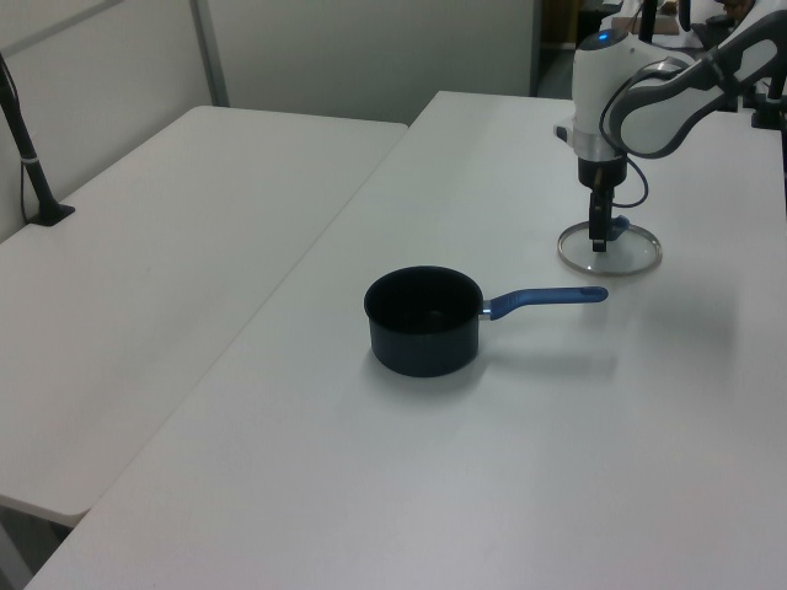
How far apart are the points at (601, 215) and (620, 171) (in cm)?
7.3
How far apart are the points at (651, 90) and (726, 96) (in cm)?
9.2
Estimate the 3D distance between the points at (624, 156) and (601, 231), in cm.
12.2
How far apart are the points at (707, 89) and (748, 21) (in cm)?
8.6
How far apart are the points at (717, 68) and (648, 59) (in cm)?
13.9
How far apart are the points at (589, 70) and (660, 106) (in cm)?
13.7
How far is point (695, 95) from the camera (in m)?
0.941
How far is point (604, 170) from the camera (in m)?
1.157
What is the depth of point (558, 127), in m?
1.197
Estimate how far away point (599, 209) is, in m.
1.170
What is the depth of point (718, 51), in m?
0.914
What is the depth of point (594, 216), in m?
1.179
